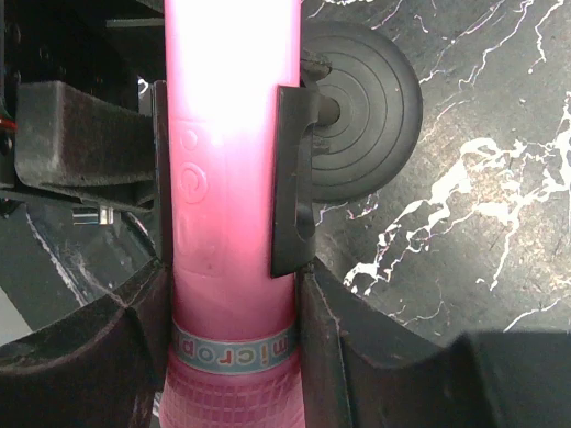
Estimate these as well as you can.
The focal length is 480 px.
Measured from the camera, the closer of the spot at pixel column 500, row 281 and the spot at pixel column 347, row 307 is the spot at pixel column 347, row 307.
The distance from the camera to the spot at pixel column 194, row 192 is 11.4 cm.
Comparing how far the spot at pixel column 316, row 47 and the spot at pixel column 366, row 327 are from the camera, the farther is the spot at pixel column 316, row 47.
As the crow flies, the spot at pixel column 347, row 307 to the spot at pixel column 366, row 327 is 1.0 cm.
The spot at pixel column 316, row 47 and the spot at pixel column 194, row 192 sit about 22.6 cm from each other.
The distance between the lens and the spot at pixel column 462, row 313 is 29.8 cm.
